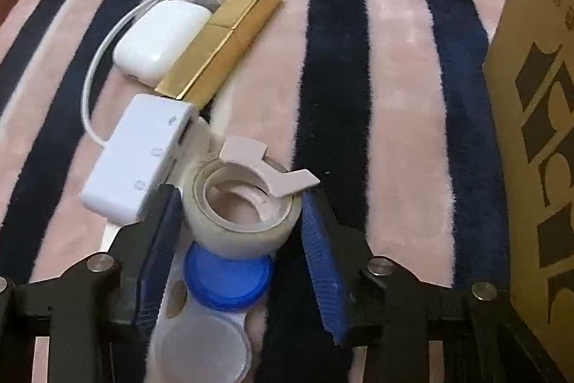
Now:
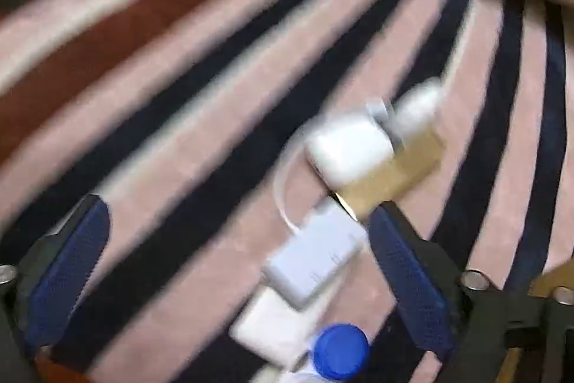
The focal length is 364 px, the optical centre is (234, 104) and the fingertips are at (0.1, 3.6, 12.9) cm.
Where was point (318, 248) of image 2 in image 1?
[135, 150]
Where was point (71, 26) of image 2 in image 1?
out of view
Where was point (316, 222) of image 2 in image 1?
[126, 123]
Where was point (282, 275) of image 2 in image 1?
[99, 199]
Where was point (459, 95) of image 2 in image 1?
out of view
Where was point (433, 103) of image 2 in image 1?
out of view
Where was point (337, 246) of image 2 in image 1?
[158, 138]
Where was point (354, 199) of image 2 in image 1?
[174, 81]
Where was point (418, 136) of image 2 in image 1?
out of view
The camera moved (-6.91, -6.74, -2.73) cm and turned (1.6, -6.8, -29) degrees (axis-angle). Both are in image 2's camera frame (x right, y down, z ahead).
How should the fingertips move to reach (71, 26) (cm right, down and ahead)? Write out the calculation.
Same point in image 1: out of view, so can't triangulate
Estimated depth ≈ 30.2 cm
Right of the camera ≈ -14.8 cm
Down from the camera ≈ -7.1 cm
From the fingertips = (right, down, depth) - fingertips = (-14.8, -7.1, 30.2) - (0.1, 3.6, 12.9) = (-14.9, -10.7, 17.3) cm
Between the fingers? no
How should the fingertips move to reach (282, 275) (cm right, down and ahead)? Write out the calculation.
Same point in image 1: (99, 199)
Lens distortion: too large to triangulate
Estimated depth ≈ 15.4 cm
Right of the camera ≈ 2.2 cm
Down from the camera ≈ 7.9 cm
From the fingertips = (right, down, depth) - fingertips = (2.2, 7.9, 15.4) - (0.1, 3.6, 12.9) = (2.1, 4.3, 2.5) cm
Between the fingers? no
